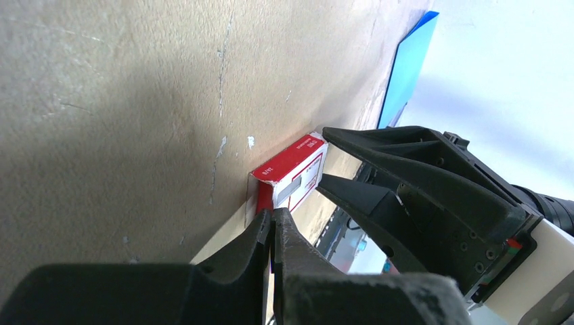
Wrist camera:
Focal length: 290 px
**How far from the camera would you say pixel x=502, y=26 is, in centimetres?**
55.0

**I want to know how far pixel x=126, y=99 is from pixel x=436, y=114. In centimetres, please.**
76.1

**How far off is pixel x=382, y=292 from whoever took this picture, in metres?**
0.032

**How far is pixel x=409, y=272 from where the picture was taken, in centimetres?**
18.5

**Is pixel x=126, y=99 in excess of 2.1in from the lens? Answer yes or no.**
yes

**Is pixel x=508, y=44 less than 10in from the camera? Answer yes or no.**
no

